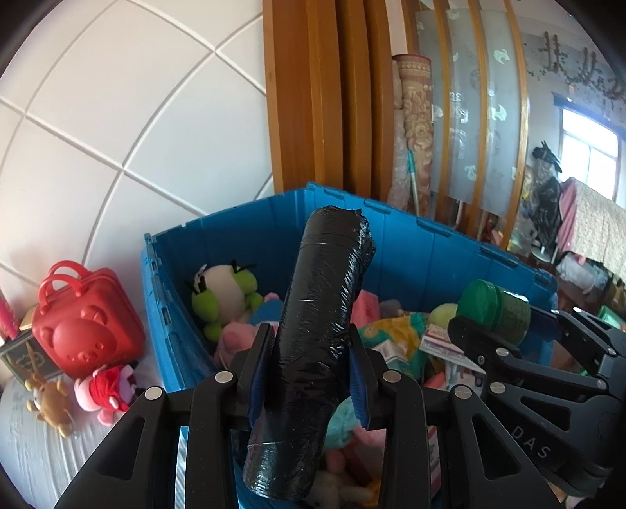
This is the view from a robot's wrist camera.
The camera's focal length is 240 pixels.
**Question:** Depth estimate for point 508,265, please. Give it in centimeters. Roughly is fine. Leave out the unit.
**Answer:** 25

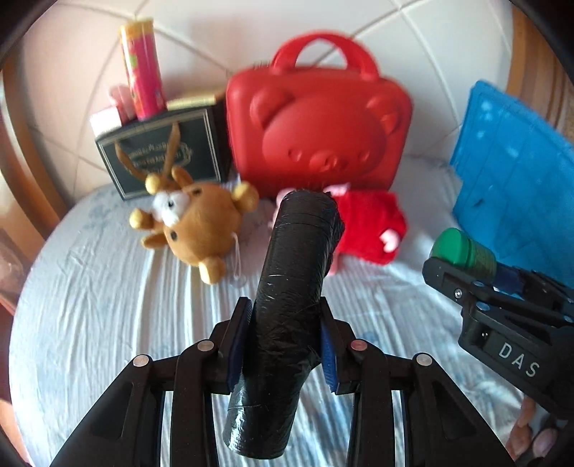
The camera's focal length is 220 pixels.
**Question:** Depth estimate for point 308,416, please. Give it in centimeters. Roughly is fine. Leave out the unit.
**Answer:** 16

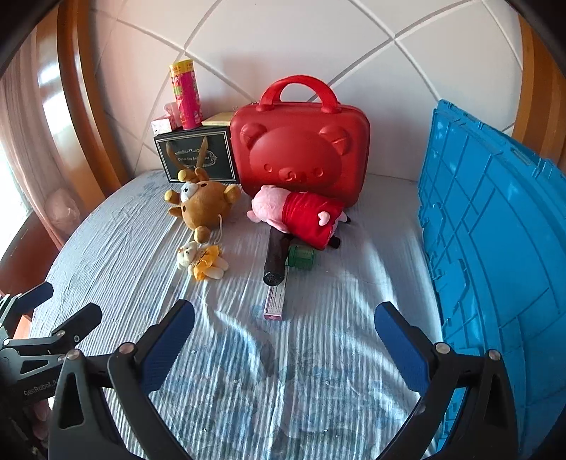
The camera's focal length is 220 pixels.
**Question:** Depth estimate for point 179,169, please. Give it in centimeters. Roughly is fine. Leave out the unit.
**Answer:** 59

